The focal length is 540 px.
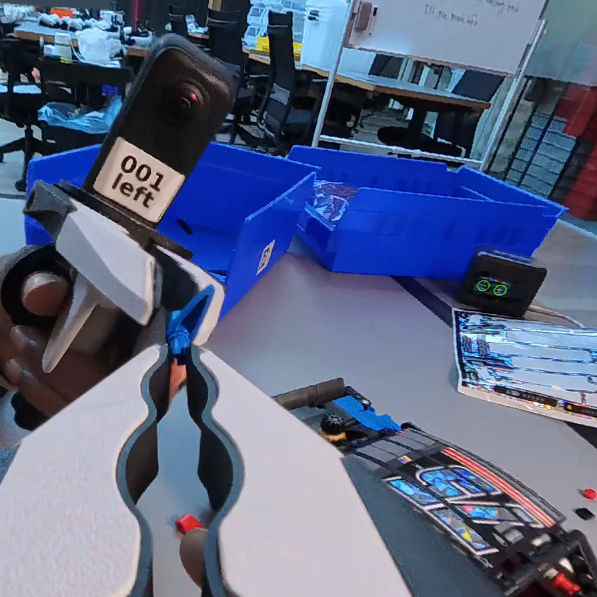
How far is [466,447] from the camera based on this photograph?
41.3cm

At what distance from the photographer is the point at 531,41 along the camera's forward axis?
3233 mm

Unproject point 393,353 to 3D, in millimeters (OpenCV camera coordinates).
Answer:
(82, 58, 523)

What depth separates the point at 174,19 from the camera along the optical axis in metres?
5.436

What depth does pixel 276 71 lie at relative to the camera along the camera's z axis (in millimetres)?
3790

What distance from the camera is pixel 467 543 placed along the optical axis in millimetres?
218

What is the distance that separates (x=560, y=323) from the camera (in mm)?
684

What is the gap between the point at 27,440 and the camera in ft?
0.282

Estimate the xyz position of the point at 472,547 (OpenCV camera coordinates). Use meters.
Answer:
(0.068, 0.101, 0.217)

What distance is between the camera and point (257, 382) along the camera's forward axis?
42.2 centimetres

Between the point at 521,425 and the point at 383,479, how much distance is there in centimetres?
25.2

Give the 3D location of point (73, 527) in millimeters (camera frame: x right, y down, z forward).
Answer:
(-33, 34, 70)

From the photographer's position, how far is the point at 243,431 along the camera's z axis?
98 mm
